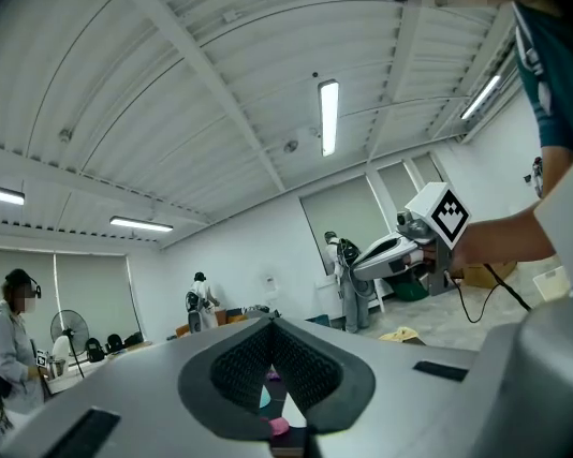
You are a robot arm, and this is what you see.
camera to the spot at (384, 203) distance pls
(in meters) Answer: 3.25
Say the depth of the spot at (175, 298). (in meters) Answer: 3.73
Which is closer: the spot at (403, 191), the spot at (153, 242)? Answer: spot at (403, 191)
